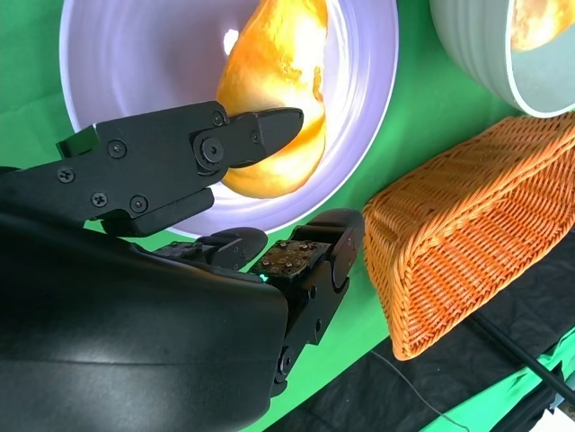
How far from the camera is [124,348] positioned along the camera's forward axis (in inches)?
2.62

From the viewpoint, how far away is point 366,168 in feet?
0.99

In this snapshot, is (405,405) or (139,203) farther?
(405,405)

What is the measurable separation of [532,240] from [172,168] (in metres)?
0.45

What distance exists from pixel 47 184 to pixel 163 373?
0.05 m

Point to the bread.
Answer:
[279,81]

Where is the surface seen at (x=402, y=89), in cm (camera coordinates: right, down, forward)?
(8.9, -10.0, 27.9)

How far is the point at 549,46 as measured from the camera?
268 mm

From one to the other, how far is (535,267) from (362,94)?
89.9 centimetres

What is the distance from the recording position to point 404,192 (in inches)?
12.43

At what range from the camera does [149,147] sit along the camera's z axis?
95 mm

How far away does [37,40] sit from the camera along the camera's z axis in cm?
15.2

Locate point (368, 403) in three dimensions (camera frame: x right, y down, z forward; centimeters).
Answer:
(16.5, 40.3, 74.2)

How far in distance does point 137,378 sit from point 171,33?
0.535 ft

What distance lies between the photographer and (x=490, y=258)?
0.41 metres

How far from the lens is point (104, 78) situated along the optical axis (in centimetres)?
16.5

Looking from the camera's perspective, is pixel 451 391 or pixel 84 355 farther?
pixel 451 391
